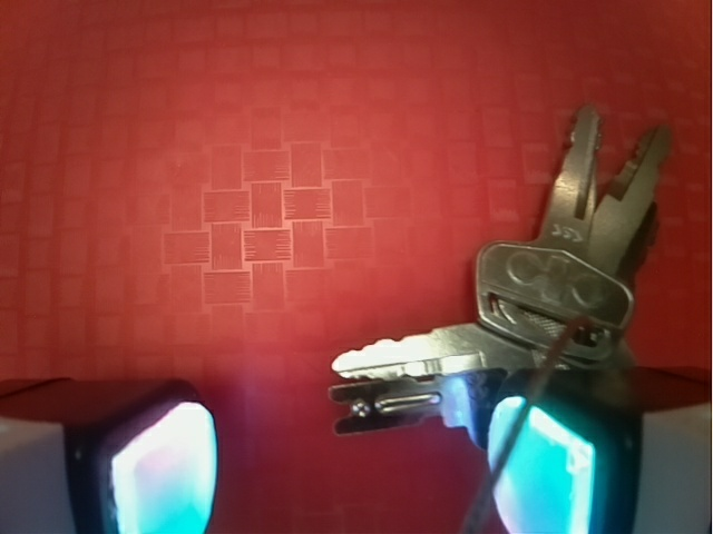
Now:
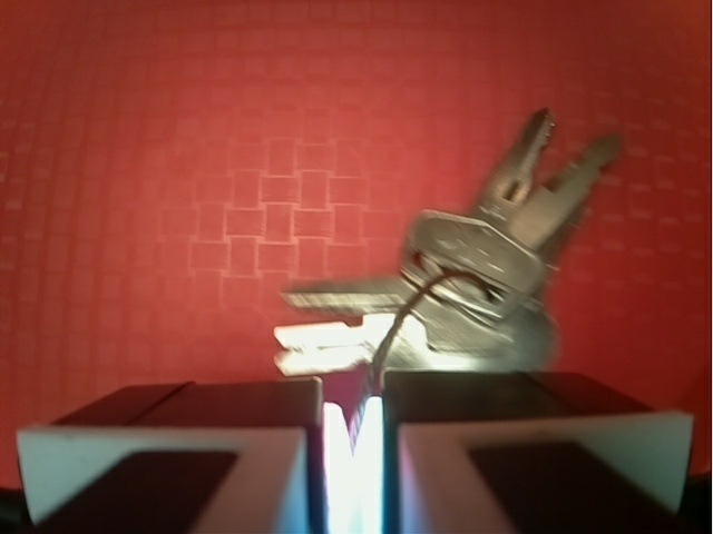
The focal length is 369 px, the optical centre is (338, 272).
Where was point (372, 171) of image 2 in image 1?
[414, 178]
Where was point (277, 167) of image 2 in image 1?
[302, 177]
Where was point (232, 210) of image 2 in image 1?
[251, 231]
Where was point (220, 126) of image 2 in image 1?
[228, 129]
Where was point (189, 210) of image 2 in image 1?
[198, 233]
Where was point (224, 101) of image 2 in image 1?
[231, 100]
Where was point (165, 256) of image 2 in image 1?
[172, 290]
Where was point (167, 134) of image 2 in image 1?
[164, 141]
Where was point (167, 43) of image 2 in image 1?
[157, 32]
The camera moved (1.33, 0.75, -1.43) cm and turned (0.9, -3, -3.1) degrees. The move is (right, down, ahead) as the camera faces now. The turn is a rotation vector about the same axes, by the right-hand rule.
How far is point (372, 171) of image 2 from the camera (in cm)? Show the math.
Match in image 1: (414, 178)
Lens distortion: small
Without the rotation = (414, 178) rotated by (-0.9, 3, 3.1) degrees = (439, 188)
Parallax in x = 439 - 372 = 67 px
Pixels from centre = 439 - 338 = 101 px
Depth = (focal length * move right - pixels from centre * move ahead) / parallax = (369 * 1.33 - 101 * (-1.43)) / 67 = (490.77 - (-144.43)) / 67 = 635.2 / 67 = 9.5 cm
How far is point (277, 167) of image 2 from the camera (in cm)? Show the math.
Match in image 1: (302, 177)
Lens distortion: small
Without the rotation = (302, 177) rotated by (-0.9, 3, 3.1) degrees = (327, 182)
Parallax in x = 327 - 277 = 50 px
Pixels from centre = 327 - 338 = -11 px
Depth = (focal length * move right - pixels from centre * move ahead) / parallax = (369 * 1.33 - (-11) * (-1.43)) / 50 = (490.77 - 15.73) / 50 = 475.04 / 50 = 9.5 cm
